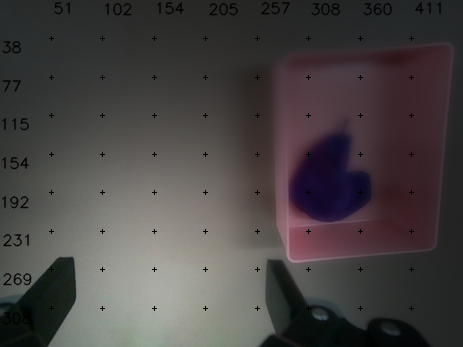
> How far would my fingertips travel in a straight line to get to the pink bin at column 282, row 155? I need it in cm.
about 38 centimeters
